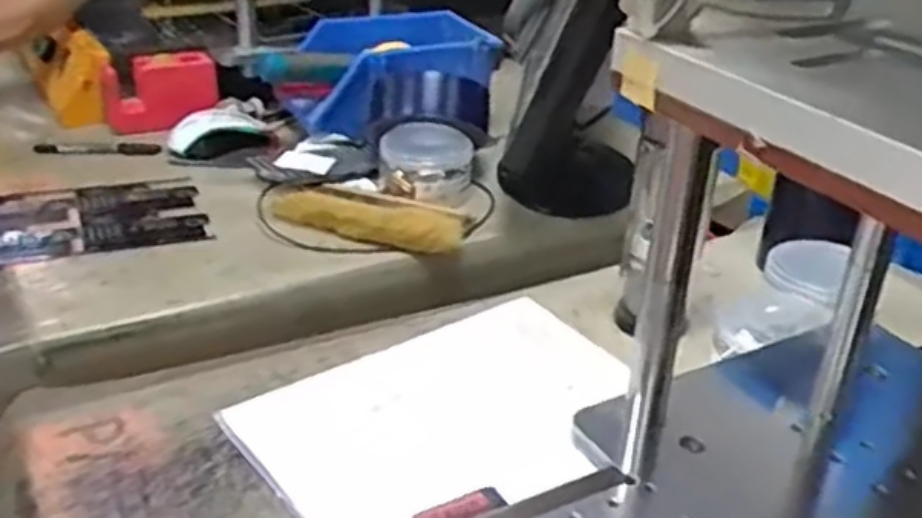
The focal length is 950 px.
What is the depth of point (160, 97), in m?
1.130
